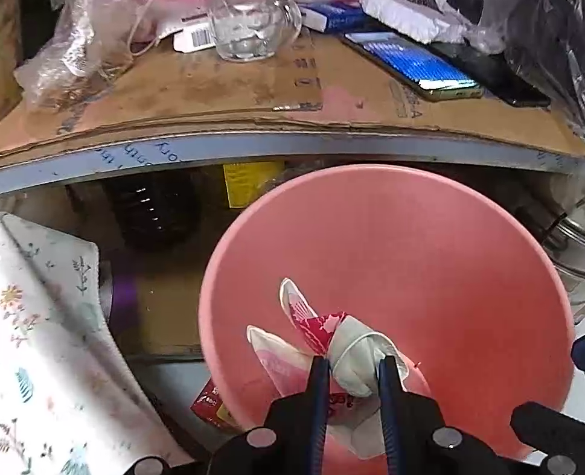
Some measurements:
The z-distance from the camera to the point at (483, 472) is 2.2 in.
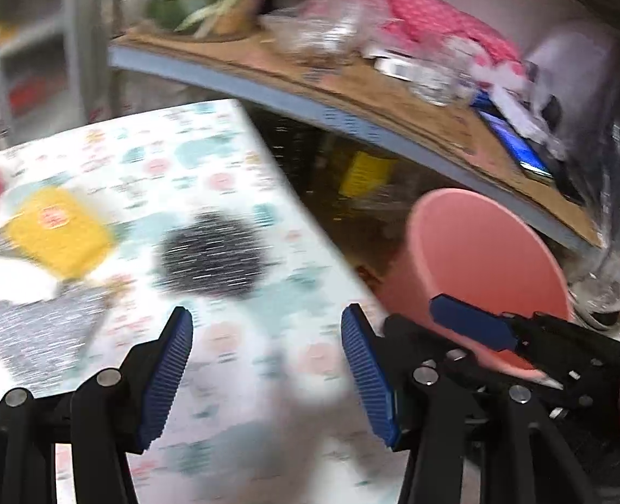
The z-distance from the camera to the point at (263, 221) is 10.2 in.
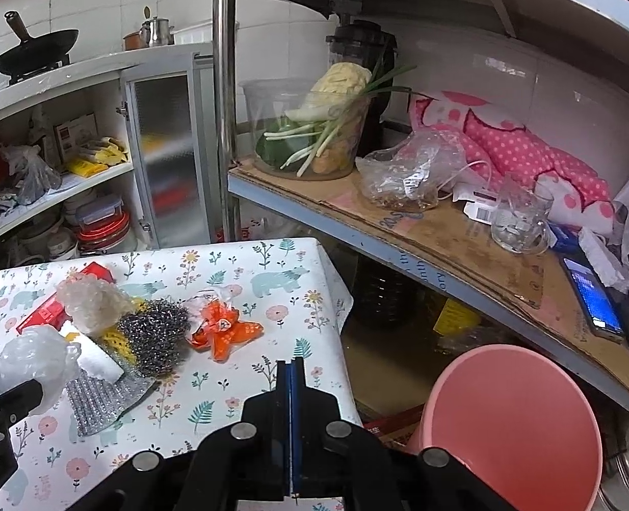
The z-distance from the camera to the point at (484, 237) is 15.7 in.
